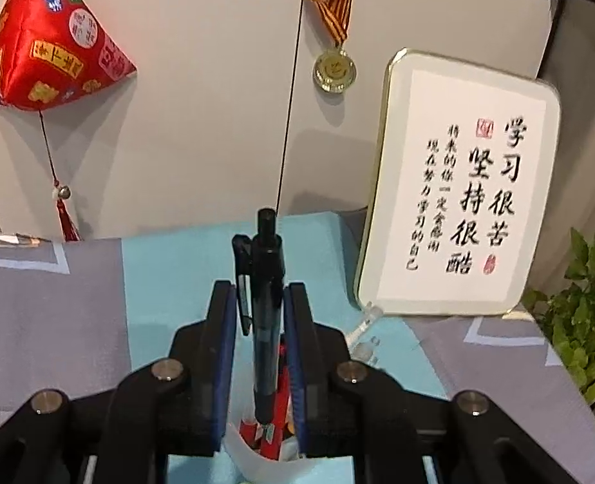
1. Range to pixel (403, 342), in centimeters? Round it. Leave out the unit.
35
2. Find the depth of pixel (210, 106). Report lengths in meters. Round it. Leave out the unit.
0.54
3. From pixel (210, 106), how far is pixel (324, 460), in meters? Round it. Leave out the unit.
0.48
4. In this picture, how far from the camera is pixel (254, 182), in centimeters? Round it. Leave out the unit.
66
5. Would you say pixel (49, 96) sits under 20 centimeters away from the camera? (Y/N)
N
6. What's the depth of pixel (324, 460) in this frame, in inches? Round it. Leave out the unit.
11
